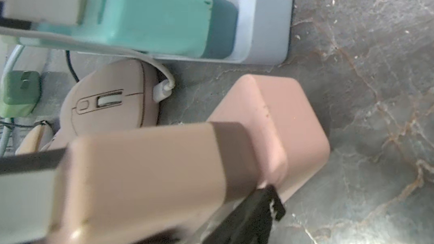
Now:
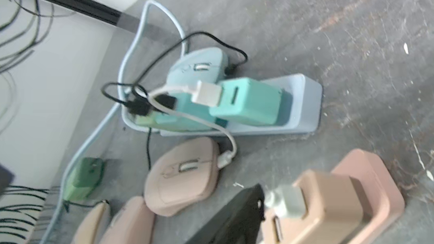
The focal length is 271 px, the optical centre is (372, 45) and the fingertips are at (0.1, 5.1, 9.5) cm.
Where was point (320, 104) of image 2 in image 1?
[290, 20]
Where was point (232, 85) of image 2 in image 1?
out of view
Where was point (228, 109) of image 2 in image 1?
[95, 30]
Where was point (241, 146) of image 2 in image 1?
[182, 74]
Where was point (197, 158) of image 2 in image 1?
[121, 89]
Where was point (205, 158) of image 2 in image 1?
[132, 89]
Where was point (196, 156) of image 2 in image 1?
[118, 87]
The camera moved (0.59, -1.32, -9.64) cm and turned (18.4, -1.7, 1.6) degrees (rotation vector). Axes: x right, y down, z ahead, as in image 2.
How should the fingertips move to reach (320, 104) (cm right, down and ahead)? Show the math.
Same point in image 1: (290, 20)
Lens distortion: small
Without the rotation = (290, 20) rotated by (-18.4, 1.7, -1.6) degrees = (297, 110)
Parallax in x = 297 - 320 = -23 px
Pixels from centre = 297 - 372 = -75 px
Depth = (focal length * move right - pixels from centre * move ahead) / parallax = (271 * 0.59 - (-75) * (-9.64)) / (-23) = (159.89 - 723) / (-23) = -563.11 / (-23) = 24.5 cm
Right of the camera: about -4.7 cm
Down from the camera: about 4.9 cm
Offset = (right, down, depth) - fingertips = (-4.7, 4.9, 24.5) - (0.1, 5.1, 9.5) = (-4.8, -0.2, 15.0) cm
Between the fingers? no
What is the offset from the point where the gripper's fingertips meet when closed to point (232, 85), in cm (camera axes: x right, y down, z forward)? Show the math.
Same point in image 1: out of view, so can't triangulate
Depth: about 20.0 cm
Right of the camera: about -10.4 cm
Down from the camera: about 2.7 cm
Offset = (right, down, depth) - fingertips = (-10.4, 2.7, 20.0) - (0.1, 5.1, 9.5) = (-10.5, -2.4, 10.5) cm
Between the fingers? no
